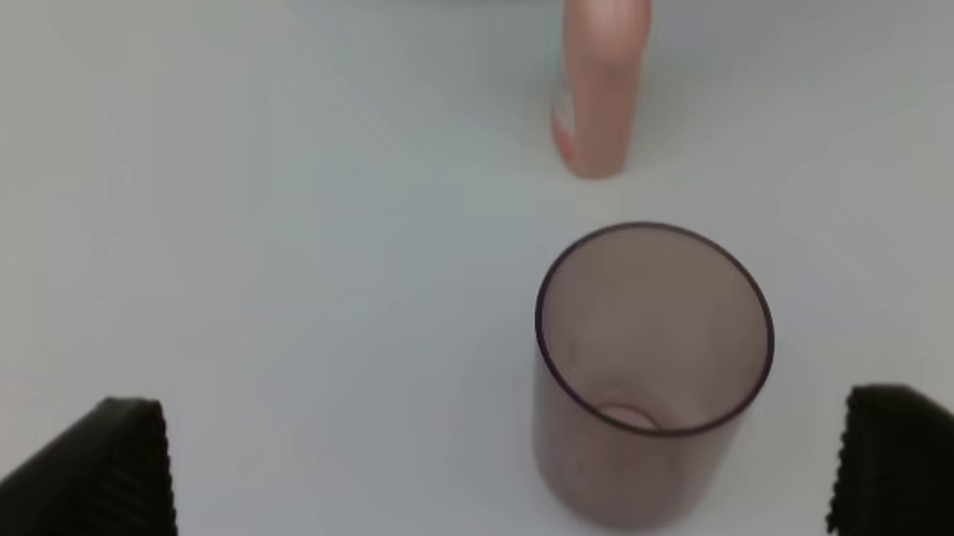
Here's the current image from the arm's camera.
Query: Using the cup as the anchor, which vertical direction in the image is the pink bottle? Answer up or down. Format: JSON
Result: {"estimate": "up"}
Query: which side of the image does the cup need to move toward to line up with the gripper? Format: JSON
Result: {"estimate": "left"}
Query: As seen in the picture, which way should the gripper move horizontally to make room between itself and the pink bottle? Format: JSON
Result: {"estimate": "left"}
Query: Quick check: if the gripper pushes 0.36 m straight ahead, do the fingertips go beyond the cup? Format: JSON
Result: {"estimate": true}
